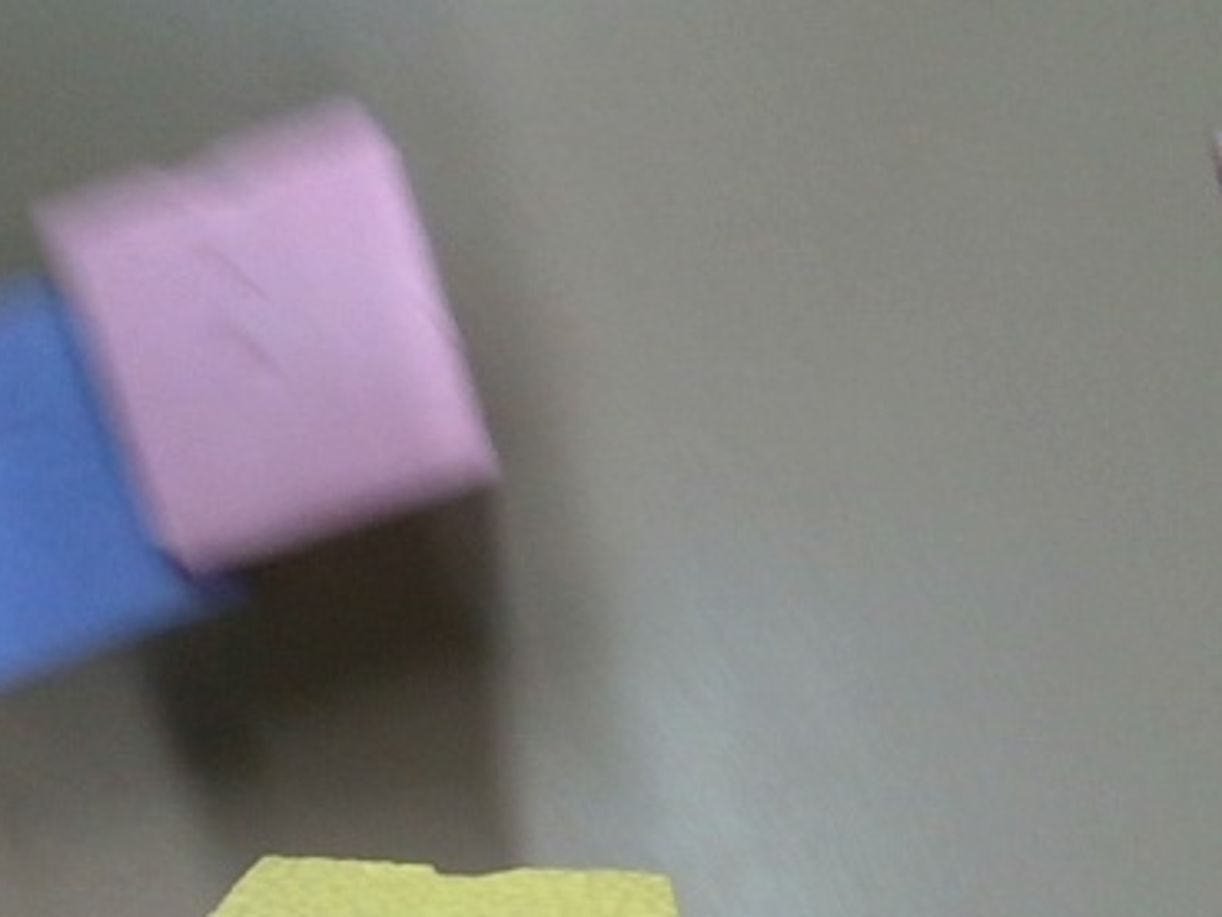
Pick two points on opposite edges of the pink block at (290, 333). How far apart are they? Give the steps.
Physical size: about 6.2 cm
Edges: (108, 395), (435, 284)
Size in the image = sqrt((435 - 108)^2 + (395 - 284)^2) = 345 px
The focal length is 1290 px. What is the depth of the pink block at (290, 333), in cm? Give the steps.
Depth = focal length * physical size / size in the image = 1290 * 6.2 / 345 = 23.2 cm
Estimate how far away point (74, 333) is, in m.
0.228
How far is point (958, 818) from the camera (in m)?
0.291
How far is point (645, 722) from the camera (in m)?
0.289
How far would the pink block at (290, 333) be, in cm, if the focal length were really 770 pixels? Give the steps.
Depth = focal length * physical size / size in the image = 770 * 6.2 / 345 = 13.8 cm
